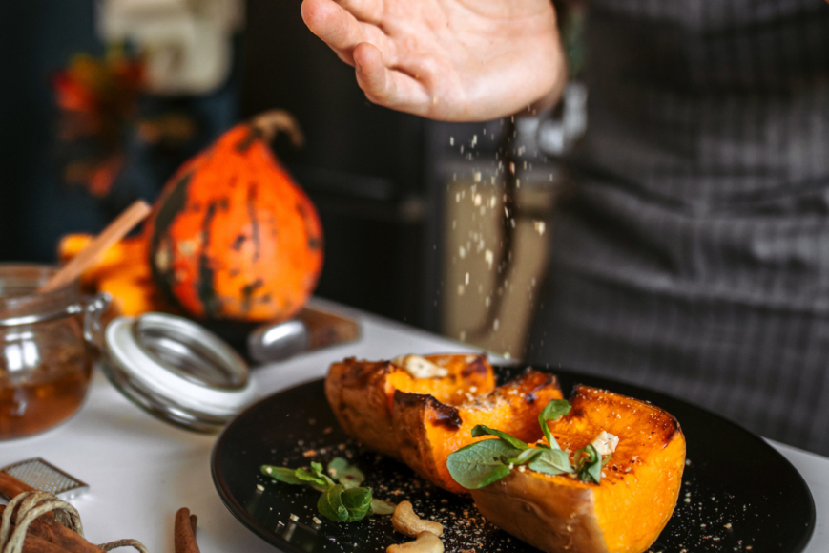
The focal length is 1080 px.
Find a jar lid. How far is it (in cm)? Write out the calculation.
Pixel: (177, 371)
Edge pixels: (104, 336), (248, 404)
Size in pixels = √((248 - 104)² + (404 - 336)²) = 159 px
Real size ≈ 8.1 cm
Distance = focal length · real size / size in pixels = 1080 · 8.1 / 159 = 55.0 cm
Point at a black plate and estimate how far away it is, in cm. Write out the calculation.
Pixel: (699, 534)
Edge pixels: (213, 476), (811, 515)
Size in pixels = √((811 - 213)² + (515 - 476)²) = 599 px
Real size ≈ 24.5 cm
Distance = focal length · real size / size in pixels = 1080 · 24.5 / 599 = 44.2 cm
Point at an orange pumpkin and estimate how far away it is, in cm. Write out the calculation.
Pixel: (236, 230)
Edge pixels: (223, 318), (253, 118)
Size in pixels = √((253 - 223)² + (318 - 118)²) = 202 px
Real size ≈ 12.2 cm
Distance = focal length · real size / size in pixels = 1080 · 12.2 / 202 = 65.2 cm
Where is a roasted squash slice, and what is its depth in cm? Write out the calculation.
Pixel: (607, 501)
Edge pixels: (514, 535), (679, 431)
Size in pixels = √((679 - 514)² + (535 - 431)²) = 195 px
Real size ≈ 7.3 cm
Distance = focal length · real size / size in pixels = 1080 · 7.3 / 195 = 40.4 cm
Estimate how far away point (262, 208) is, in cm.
65.4
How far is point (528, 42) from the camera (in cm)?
61.1
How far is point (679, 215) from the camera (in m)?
0.755
